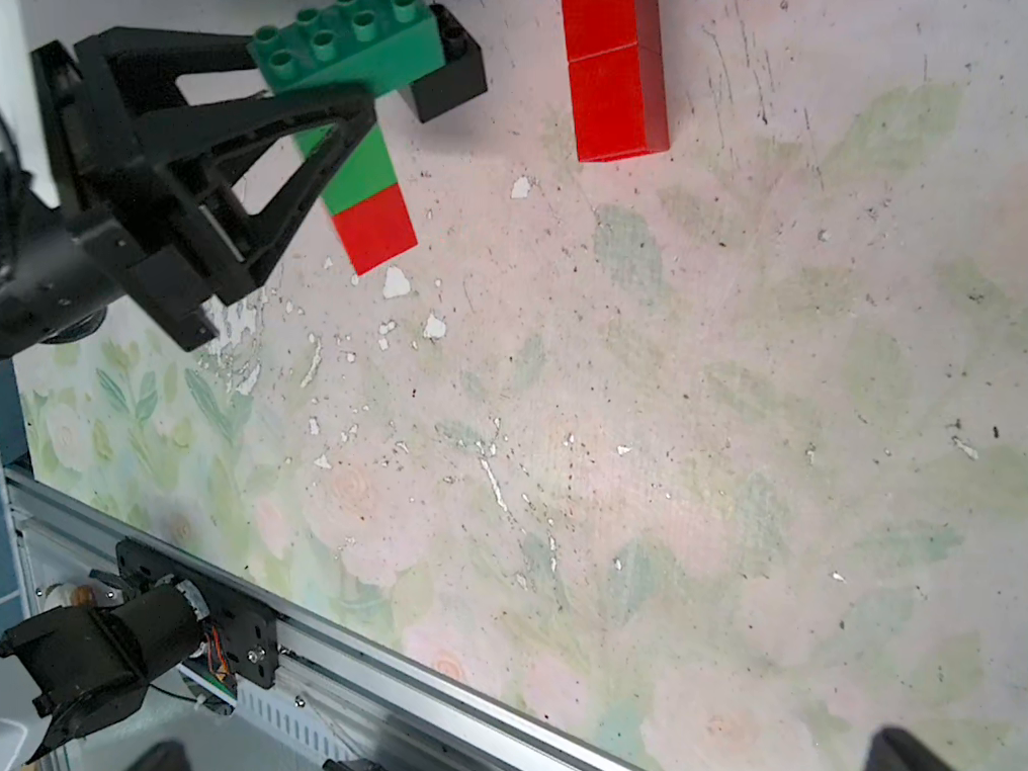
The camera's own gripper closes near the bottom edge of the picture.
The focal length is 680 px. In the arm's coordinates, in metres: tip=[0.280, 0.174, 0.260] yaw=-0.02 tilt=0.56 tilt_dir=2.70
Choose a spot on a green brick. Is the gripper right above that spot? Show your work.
Green brick: pixel (347, 39)
Where the gripper would land: (795, 368)
Error right in the picture ≈ -0.142 m
Error up in the picture ≈ 0.119 m
Picture right, in the arm's axes = (cos(yaw), sin(yaw)) = (cos(-0.02), sin(-0.02)) = (1.000, -0.020)
Picture up, in the arm's axes = (-sin(yaw), cos(yaw)) = (0.020, 1.000)
Move = error right · picture right + error up · picture up = -0.142 · (1.000, -0.020) + 0.119 · (0.020, 1.000) = (-0.140, 0.122) m
Goal = tip + move = (0.280, 0.174) + (-0.140, 0.122) = (0.140, 0.296) m
Length of the move = √((-0.140)² + 0.122²) = 0.186 m
Lined up (within 0.02 m)? 0.186 ≥ 0.02, so no
